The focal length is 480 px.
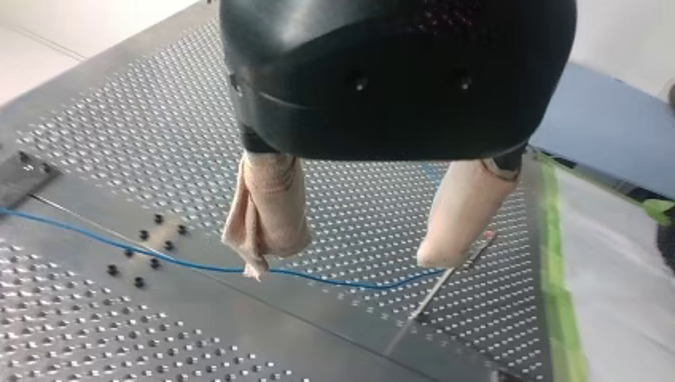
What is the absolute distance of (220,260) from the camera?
22.43 inches

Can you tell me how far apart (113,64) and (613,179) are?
106.1cm

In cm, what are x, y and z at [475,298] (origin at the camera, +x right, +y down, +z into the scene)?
(18.5, 13.0, 67.9)

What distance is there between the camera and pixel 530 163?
3.497 ft

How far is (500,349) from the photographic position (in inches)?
24.55

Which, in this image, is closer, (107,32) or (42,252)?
(42,252)

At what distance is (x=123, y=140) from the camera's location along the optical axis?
0.657 meters

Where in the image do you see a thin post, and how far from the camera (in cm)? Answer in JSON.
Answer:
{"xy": [430, 295], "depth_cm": 58.3}

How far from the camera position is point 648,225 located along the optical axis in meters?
1.062

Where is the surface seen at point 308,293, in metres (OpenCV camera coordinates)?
(-0.042, 0.105, 0.581)

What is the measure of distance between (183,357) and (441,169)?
0.592 m

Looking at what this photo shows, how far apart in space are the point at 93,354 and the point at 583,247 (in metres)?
0.807

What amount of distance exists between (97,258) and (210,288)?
0.121m

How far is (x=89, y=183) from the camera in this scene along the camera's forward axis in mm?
584

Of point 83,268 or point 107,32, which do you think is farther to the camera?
point 107,32

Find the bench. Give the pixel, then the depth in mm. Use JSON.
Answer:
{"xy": [96, 144], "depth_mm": 634}

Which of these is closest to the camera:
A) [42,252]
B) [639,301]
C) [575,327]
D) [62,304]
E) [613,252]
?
[62,304]

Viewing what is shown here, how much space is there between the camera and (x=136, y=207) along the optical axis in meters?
0.582

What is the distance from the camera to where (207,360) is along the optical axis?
475mm

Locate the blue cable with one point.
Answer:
[191,265]
